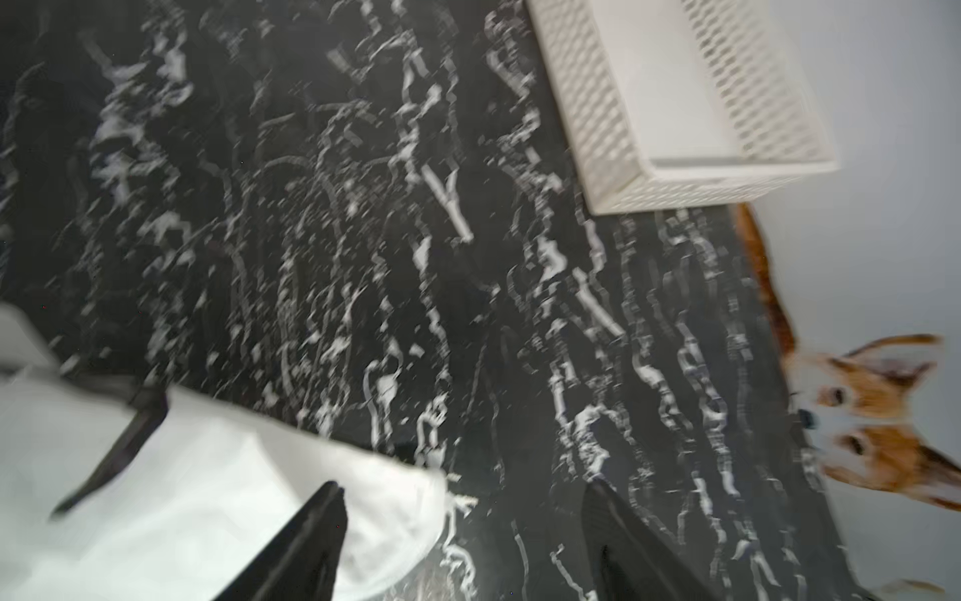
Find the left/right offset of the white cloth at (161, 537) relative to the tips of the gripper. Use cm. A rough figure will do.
Left by 18 cm.

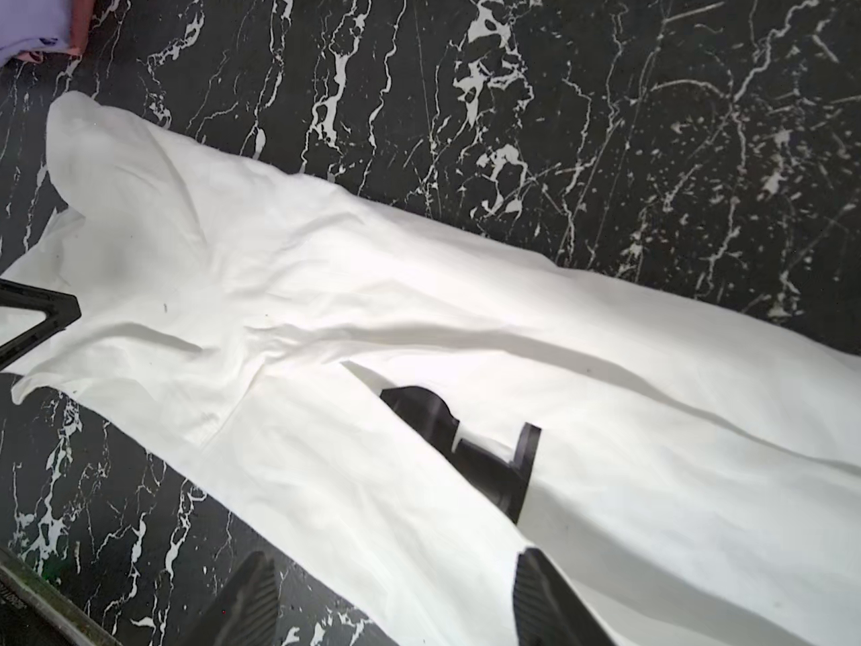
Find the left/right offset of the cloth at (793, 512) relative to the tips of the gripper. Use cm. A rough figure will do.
Right by 18 cm.

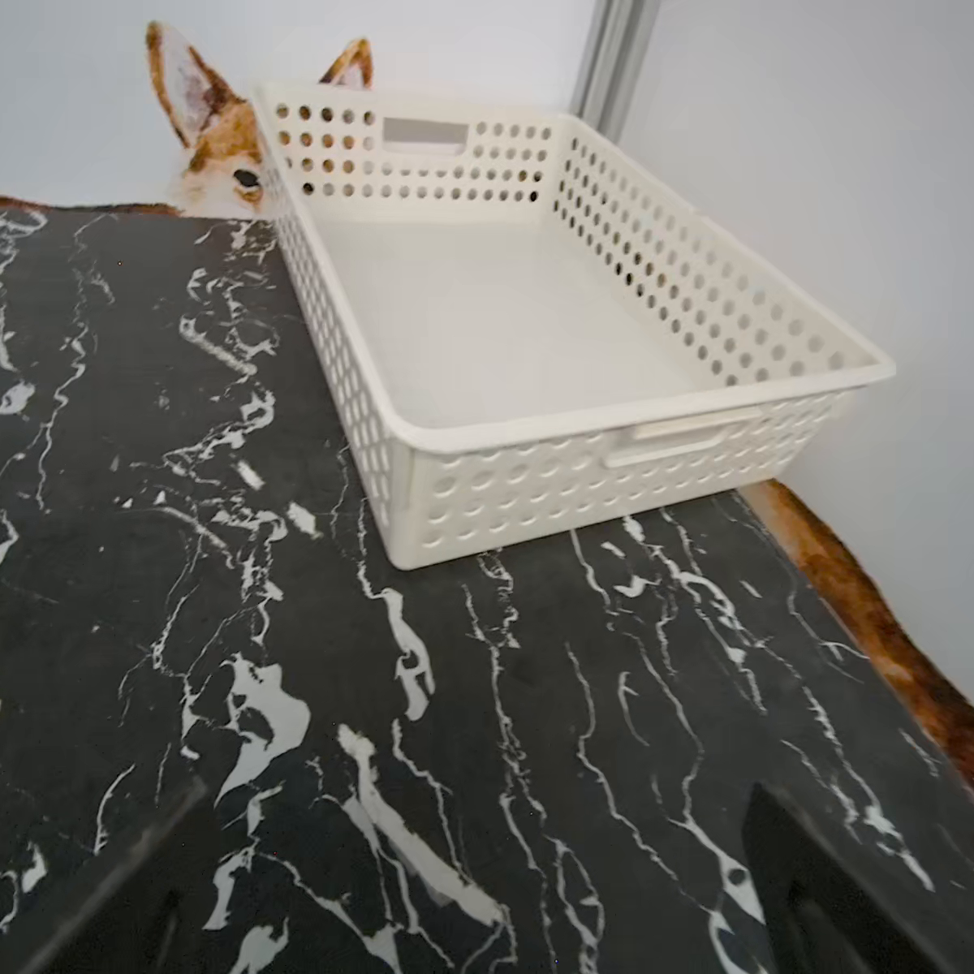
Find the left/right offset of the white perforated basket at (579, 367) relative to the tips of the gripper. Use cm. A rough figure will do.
Right by 6 cm.

